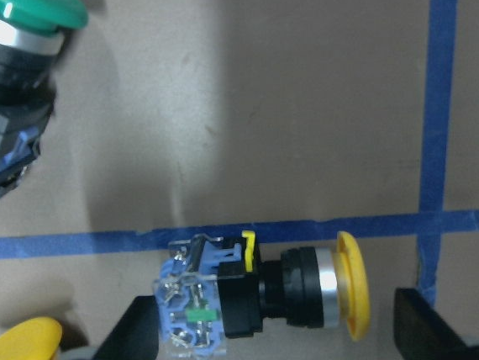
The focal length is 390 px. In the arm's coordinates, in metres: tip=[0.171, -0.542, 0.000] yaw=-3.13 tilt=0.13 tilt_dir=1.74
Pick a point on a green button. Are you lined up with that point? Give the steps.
Green button: at (12, 15)
Spot straight below the gripper: (269, 285)
Offset right in the image: about -0.075 m
Offset up in the image: about 0.109 m
Image right, in the arm's axes = (cos(yaw), sin(yaw)) = (cos(-3.13), sin(-3.13)) = (-1.000, -0.012)
Image up, in the arm's axes = (-sin(yaw), cos(yaw)) = (0.012, -1.000)
Move = offset right * image right + offset up * image up = -0.075 * (-1.000, -0.012) + 0.109 * (0.012, -1.000) = (0.076, -0.108) m
New position = tip + move = (0.171, -0.542) + (0.076, -0.108) = (0.247, -0.650) m
Length of the move = sqrt(0.076^2 + (-0.108)^2) = 0.132 m
Lined up (within 0.02 m)? 0.132 >= 0.02, so no
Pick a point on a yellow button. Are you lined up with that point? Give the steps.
Yellow button: at (265, 297)
Spot straight below the gripper: (269, 285)
Offset right in the image: about -0.004 m
Offset up in the image: about 0.015 m (measured parallel to the ground, though from here the point appears below the landing spot)
Image right, in the arm's axes = (cos(yaw), sin(yaw)) = (cos(-3.13), sin(-3.13)) = (-1.000, -0.012)
Image up, in the arm's axes = (-sin(yaw), cos(yaw)) = (0.012, -1.000)
Move = offset right * image right + offset up * image up = -0.004 * (-1.000, -0.012) + 0.015 * (0.012, -1.000) = (0.004, -0.015) m
New position = tip + move = (0.171, -0.542) + (0.004, -0.015) = (0.175, -0.557) m
Length of the move = sqrt(0.004^2 + (-0.015)^2) = 0.016 m
Lined up (within 0.02 m)? 0.016 < 0.02, so yes
